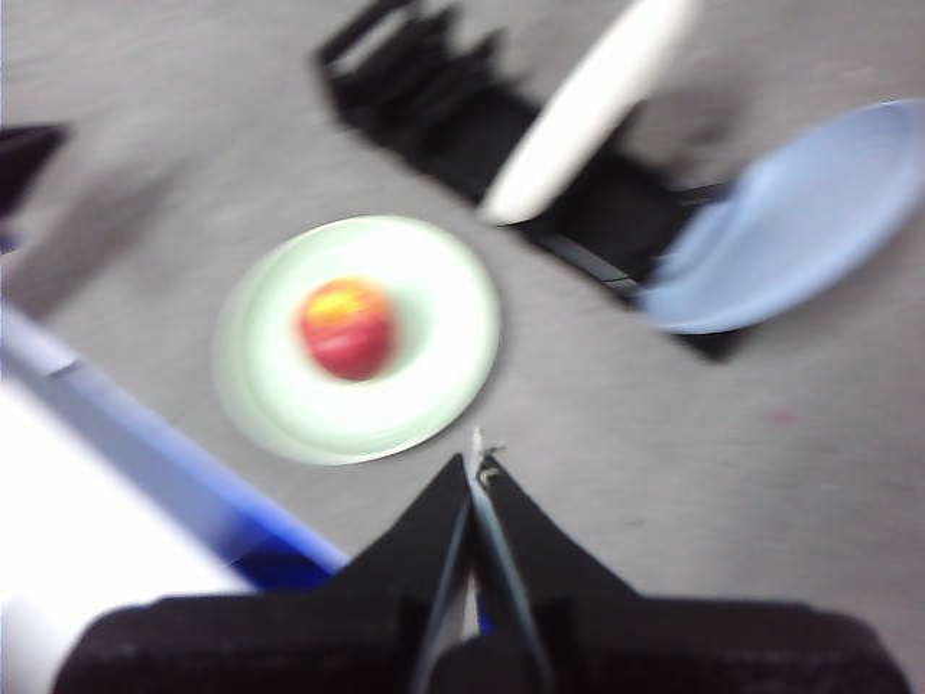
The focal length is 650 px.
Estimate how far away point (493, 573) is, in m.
0.096
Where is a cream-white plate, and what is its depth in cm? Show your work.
Pixel: (586, 109)
Endpoints: (561, 84), (615, 128)
Apparent size = sqrt((615 - 561)^2 + (128 - 84)^2) = 70 px
Real size: about 4.4 cm
Depth = focal length * real size / apparent size = 650 * 4.4 / 70 = 40.9 cm
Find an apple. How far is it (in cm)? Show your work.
Pixel: (349, 327)
Endpoints: (346, 278), (346, 379)
Apparent size = 379 - 278 = 101 px
Real size: about 7.2 cm
Depth = focal length * real size / apparent size = 650 * 7.2 / 101 = 46.3 cm
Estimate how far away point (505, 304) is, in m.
0.520
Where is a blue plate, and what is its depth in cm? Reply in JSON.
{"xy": [810, 217], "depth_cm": 43.7}
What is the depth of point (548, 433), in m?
0.477
